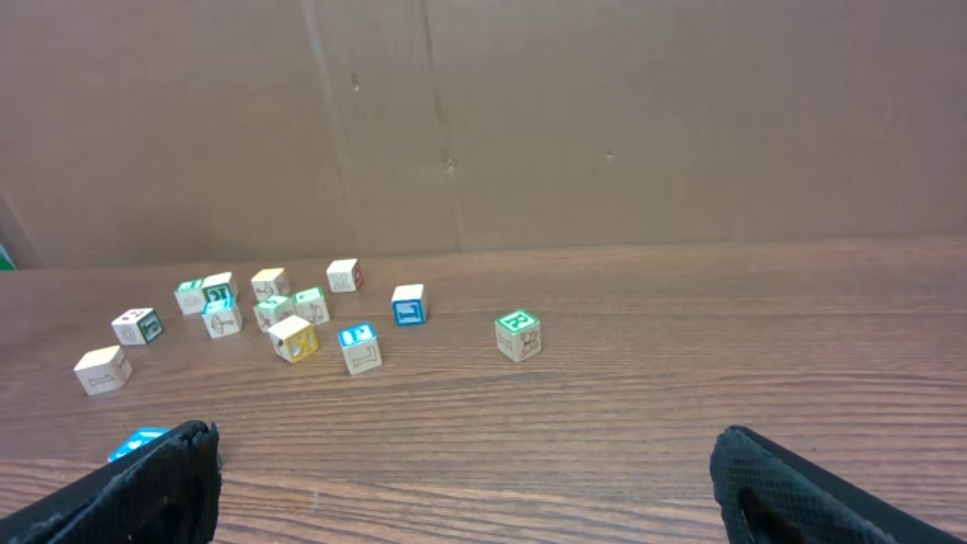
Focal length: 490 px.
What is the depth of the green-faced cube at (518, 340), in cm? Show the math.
Actual span: about 4.3 cm
Opposite edges: (515, 311), (521, 360)
Apparent span = sqrt((521 - 515)^2 + (360 - 311)^2) = 49 px
Distance from the camera = focal length * actual span / apparent span = 490 * 4.3 / 49 = 43.0 cm
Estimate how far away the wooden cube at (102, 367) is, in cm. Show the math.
Actual span: about 3.8 cm
Opposite edges: (97, 351), (109, 390)
Apparent span = sqrt((109 - 97)^2 + (390 - 351)^2) = 41 px
Distance from the camera = focal length * actual span / apparent span = 490 * 3.8 / 41 = 45.4 cm
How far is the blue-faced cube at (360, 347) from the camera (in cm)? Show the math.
Actual span: about 4.1 cm
Opposite edges: (354, 325), (367, 369)
Apparent span = sqrt((367 - 354)^2 + (369 - 325)^2) = 46 px
Distance from the camera = focal length * actual span / apparent span = 490 * 4.1 / 46 = 43.7 cm
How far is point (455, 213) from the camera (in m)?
0.635
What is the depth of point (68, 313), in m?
0.630
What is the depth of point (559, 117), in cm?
55.8
